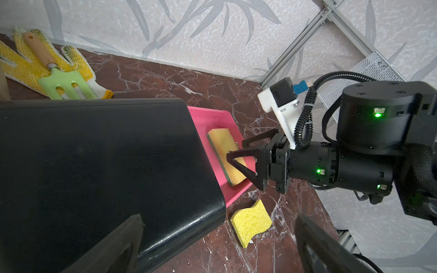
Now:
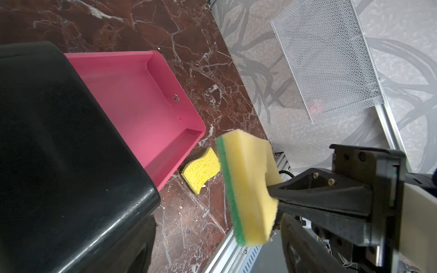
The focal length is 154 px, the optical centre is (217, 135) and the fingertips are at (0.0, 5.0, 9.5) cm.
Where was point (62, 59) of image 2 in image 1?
[185, 106]
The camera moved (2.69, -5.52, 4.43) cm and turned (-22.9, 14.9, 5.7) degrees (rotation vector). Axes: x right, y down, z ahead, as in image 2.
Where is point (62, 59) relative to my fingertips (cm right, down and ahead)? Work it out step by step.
Match in image 1: (185, 106)
Lens distortion: small
Corrected for the turn = (185, 106) rotated by (22.9, -14.9, -5.7) degrees = (121, 32)
Shift in x = 121 − 62 = 59 px
Pixels from centre = 121 − 217 = -96 px
Depth = (focal length × move right − pixels from centre × move ahead) / shift = (154 × 2.69 − (-96) × 4.43) / 59 = (414.26 − (-425.28)) / 59 = 839.54 / 59 = 14.2 cm
Right of the camera ≈ -14.4 cm
Down from the camera ≈ -6.7 cm
Offset = (right, down, depth) − fingertips = (-14.4, -6.7, 14.2) − (0.0, 5.0, 9.5) = (-14.4, -11.7, 4.7) cm
If I closed now, would that point be between the fingertips? no
